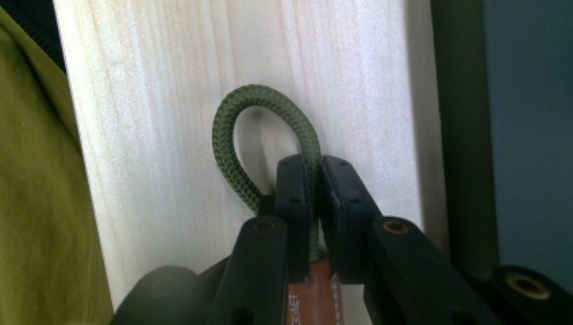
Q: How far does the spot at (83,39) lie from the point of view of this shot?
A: Approximately 0.106 m
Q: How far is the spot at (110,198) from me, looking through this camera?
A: Approximately 0.113 m
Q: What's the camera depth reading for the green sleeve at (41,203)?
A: Approximately 0.156 m
